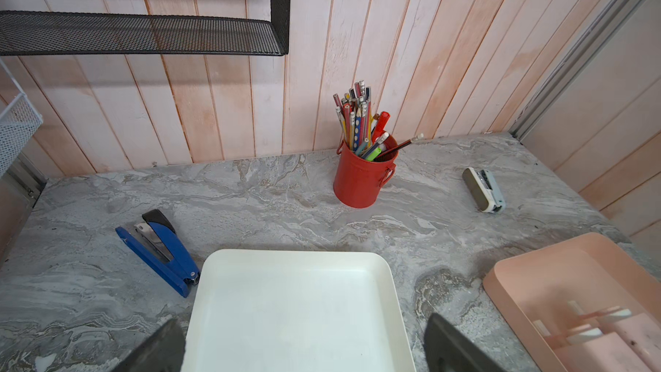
Taken left-right from the claw, the blue stapler at (169, 260) is located 7.6 inches left.
The end effector points straight at the white tray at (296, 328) after shifting 0.4 inches left and 8.7 inches down.
Moving straight along its axis, the tool tip reaches the level of the white tray after 6.0 inches.
Ignoring sideways offset, the blue stapler at (169, 260) is ahead of the fingertips along the gripper's axis by 8.2 inches.
